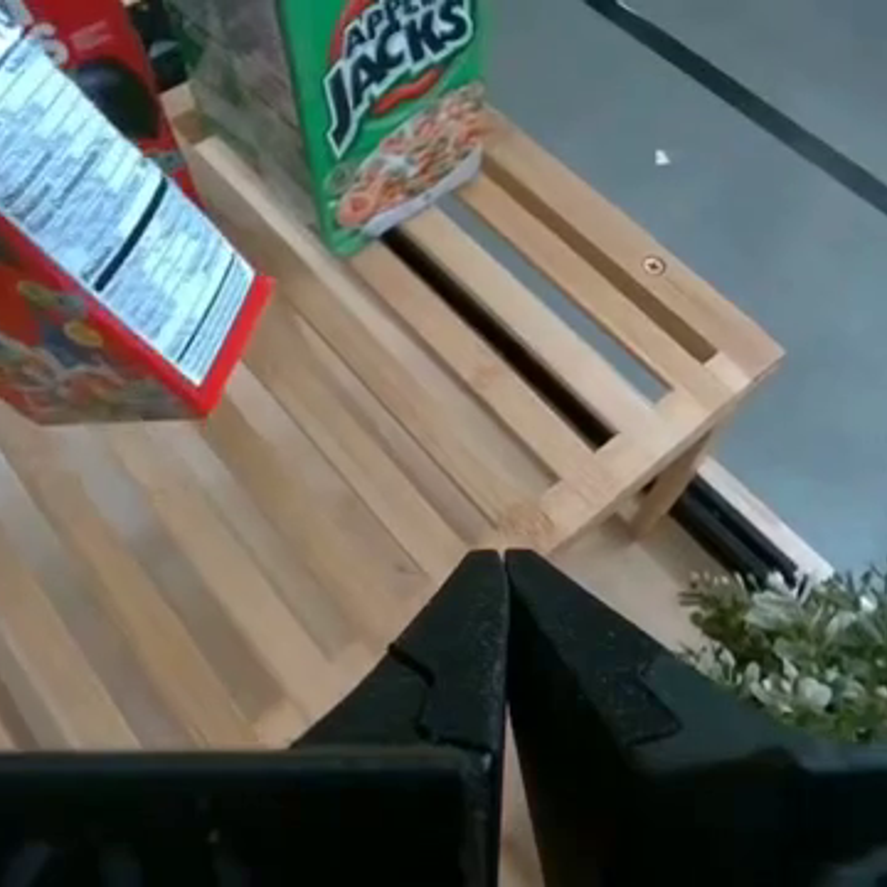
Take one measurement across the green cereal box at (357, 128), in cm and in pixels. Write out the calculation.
Real span: about 10.6 cm
Edge pixels: (213, 128), (484, 128)
Apparent span = 484 - 213 = 271 px
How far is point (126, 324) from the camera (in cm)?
16.7
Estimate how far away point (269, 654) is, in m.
0.233
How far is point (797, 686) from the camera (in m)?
0.197
